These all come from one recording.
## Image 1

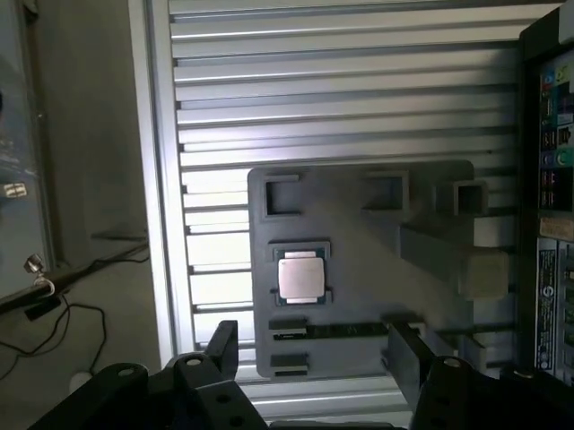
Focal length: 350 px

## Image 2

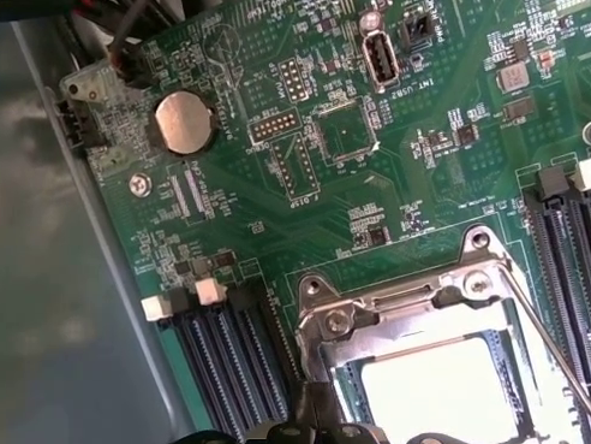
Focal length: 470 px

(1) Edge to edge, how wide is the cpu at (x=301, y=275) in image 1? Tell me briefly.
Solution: Around 4.2 centimetres, I'd say.
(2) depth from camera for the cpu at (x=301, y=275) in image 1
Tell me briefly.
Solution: Maybe 32.0 centimetres.
